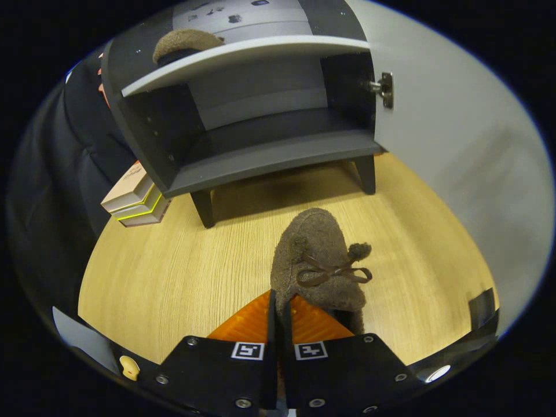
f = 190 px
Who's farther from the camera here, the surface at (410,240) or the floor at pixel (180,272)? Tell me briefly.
The more distant is the floor at pixel (180,272).
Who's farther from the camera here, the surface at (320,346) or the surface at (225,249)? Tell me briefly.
The more distant is the surface at (225,249).
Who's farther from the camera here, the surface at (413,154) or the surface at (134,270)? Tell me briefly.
The more distant is the surface at (134,270).
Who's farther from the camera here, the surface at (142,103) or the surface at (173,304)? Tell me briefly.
The more distant is the surface at (173,304).
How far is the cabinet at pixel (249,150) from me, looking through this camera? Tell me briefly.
Maybe 0.285 m.
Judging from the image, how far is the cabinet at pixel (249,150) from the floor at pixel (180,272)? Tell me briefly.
Approximately 0.262 m.
